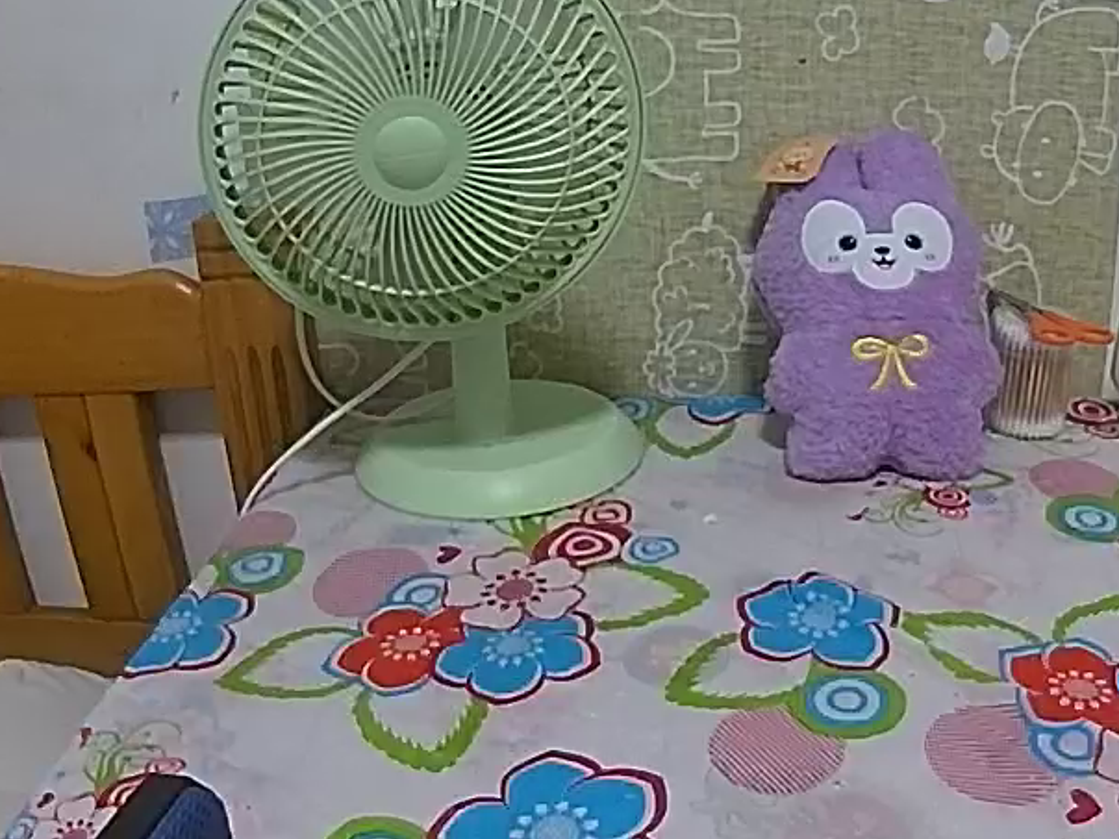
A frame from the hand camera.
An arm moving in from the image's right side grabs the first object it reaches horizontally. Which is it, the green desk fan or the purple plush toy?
the purple plush toy
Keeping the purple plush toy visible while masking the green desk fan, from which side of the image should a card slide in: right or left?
left
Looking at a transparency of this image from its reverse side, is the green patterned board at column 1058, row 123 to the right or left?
left
